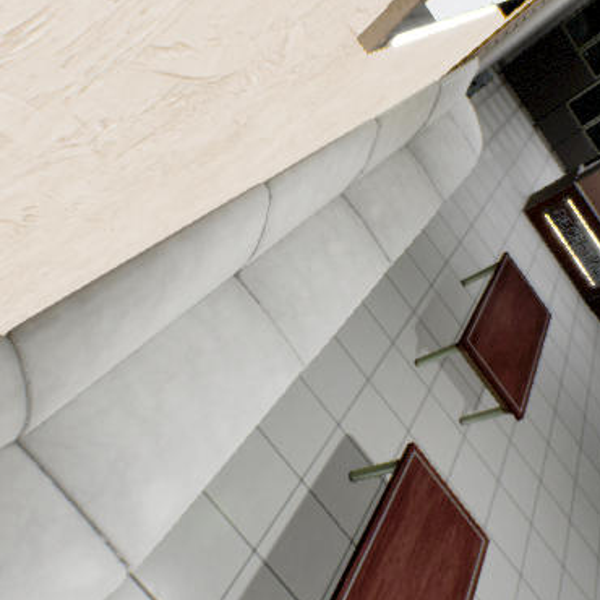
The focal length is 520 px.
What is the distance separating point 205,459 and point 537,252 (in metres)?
6.22

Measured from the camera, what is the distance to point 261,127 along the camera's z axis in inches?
66.4

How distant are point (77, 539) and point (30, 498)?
20cm

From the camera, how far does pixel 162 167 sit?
4.35ft

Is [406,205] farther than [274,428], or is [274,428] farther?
[406,205]

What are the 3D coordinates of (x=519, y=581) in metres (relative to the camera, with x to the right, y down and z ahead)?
(1.71, 2.19, 3.97)

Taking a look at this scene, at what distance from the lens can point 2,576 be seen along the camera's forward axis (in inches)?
59.0

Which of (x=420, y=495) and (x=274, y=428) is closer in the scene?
(x=420, y=495)

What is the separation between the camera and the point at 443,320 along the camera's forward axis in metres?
4.77

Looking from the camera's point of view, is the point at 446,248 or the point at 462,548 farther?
the point at 446,248

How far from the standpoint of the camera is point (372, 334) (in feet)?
13.2

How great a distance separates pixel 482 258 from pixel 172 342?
4.52 meters

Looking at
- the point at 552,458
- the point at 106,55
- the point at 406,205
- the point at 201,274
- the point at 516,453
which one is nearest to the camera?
the point at 106,55

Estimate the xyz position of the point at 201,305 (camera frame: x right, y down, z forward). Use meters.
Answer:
(-0.44, 0.03, 2.33)

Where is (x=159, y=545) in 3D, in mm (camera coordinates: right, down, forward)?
(-650, 1148, 2421)

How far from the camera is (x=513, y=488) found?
440 cm

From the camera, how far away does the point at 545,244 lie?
23.6 feet

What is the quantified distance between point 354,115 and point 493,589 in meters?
3.46

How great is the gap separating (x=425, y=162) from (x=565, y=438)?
328 cm

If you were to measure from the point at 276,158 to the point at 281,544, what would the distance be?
2034 millimetres

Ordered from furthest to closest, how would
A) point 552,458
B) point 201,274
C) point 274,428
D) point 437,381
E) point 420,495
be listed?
point 552,458 > point 437,381 > point 274,428 > point 420,495 > point 201,274

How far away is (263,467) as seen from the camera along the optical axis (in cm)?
294

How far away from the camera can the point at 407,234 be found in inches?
148
